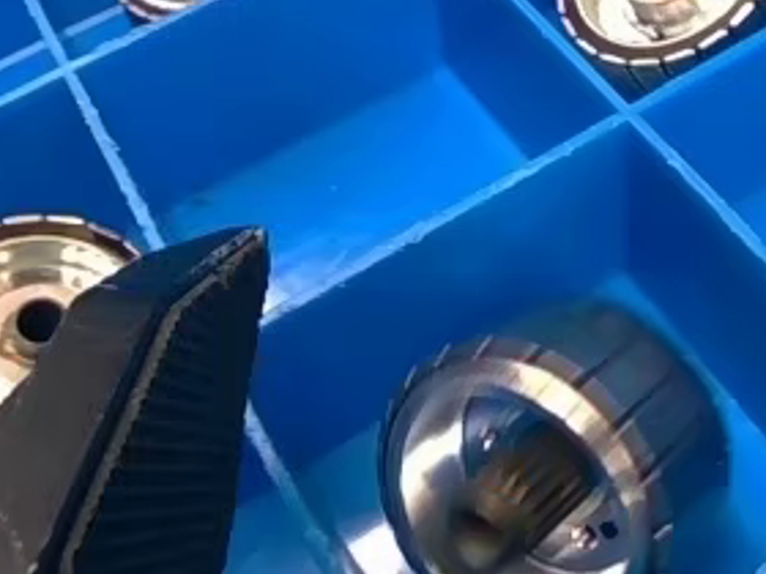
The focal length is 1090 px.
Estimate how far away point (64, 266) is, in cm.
14.1
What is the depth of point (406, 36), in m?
0.176
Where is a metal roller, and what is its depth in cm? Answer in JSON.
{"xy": [551, 452], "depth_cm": 12.2}
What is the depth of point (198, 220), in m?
0.171
